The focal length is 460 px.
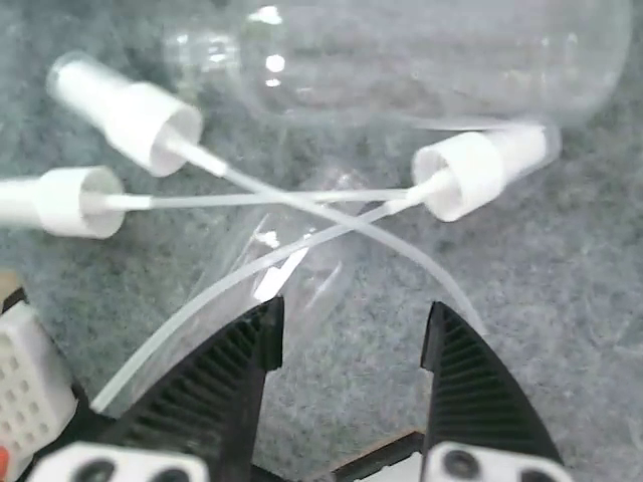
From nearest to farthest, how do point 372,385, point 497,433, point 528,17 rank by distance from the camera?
point 497,433
point 528,17
point 372,385

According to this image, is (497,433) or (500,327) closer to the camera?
(497,433)

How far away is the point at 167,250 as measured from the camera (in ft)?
0.603

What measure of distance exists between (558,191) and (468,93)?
47 mm

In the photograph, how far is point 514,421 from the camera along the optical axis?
3.47 inches

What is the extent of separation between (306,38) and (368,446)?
179mm

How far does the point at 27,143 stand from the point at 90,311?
0.241ft

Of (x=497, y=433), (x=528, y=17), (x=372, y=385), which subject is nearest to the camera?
(x=497, y=433)

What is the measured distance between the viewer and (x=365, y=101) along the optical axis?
0.508 ft

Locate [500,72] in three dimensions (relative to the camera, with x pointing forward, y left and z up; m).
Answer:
(0.147, -0.059, 0.054)

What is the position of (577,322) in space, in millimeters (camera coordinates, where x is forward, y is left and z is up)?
(179, -102, -33)

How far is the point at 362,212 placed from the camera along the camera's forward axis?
0.169 metres

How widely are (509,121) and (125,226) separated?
148 mm

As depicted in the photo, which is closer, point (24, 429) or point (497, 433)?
point (497, 433)

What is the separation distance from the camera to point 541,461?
77 mm

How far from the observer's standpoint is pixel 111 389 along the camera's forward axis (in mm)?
214

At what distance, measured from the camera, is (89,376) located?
0.693 ft

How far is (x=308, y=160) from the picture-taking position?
0.164 metres

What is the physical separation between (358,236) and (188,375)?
89 mm

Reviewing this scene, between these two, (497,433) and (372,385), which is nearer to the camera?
(497,433)

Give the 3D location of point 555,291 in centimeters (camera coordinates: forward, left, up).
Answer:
(17.5, -9.1, -2.0)

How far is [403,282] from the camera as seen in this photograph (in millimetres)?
179
